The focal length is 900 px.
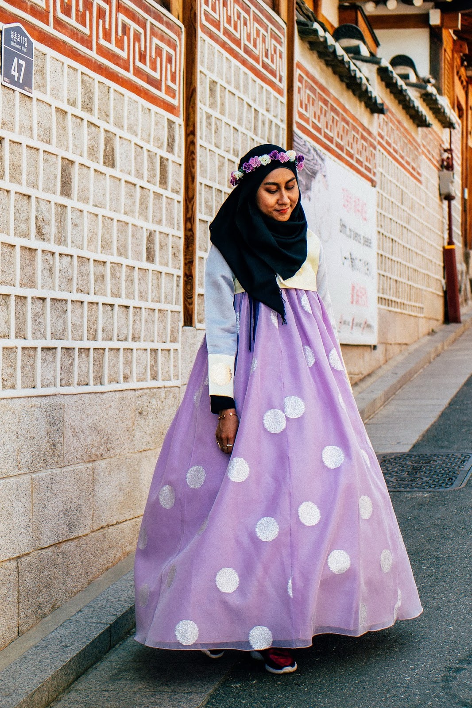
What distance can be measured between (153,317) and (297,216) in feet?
5.58

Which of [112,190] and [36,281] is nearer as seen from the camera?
[36,281]

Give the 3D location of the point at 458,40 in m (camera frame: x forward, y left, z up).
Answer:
(17.44, -4.29, 6.05)

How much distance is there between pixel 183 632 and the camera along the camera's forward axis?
10.5 ft

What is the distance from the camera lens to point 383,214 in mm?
11336

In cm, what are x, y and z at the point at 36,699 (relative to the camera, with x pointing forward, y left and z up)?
(316, 70, -121)

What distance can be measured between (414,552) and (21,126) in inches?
115

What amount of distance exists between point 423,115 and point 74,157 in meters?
9.65

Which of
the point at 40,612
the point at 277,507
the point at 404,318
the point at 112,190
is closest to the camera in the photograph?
the point at 277,507

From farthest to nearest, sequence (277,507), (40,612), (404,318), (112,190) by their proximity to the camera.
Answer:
(404,318), (112,190), (40,612), (277,507)

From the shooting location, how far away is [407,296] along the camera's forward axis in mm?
12469

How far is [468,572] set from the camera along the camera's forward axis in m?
4.43

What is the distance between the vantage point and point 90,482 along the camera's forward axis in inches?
172

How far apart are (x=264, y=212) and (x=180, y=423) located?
911 mm

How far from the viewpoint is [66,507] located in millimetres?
4129

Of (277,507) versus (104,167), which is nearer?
(277,507)

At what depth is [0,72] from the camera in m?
3.64

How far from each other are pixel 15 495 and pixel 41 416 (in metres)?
0.39

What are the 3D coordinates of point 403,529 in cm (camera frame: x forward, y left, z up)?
(527, -98, -102)

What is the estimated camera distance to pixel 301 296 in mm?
3670

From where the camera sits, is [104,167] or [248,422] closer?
[248,422]

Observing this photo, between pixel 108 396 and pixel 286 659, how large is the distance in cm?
178

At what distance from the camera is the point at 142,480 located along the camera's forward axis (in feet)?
16.3
